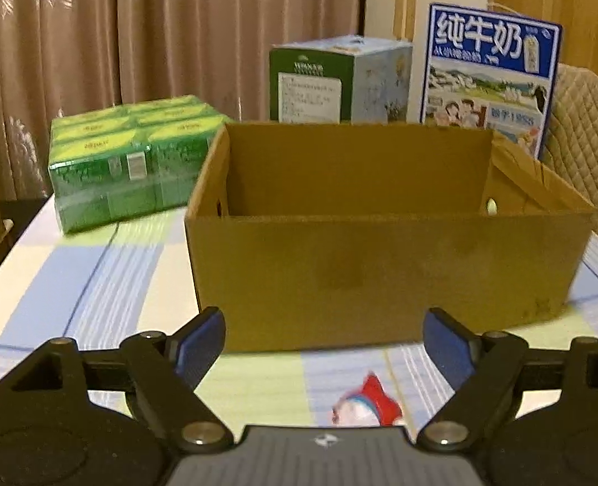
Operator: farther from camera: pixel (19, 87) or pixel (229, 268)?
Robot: pixel (19, 87)
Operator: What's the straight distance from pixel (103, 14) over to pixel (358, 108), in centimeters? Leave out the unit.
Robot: 118
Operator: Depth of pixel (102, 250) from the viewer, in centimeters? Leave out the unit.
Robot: 45
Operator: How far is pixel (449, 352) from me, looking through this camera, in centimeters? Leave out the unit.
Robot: 11
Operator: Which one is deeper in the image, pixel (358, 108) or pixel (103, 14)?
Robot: pixel (103, 14)
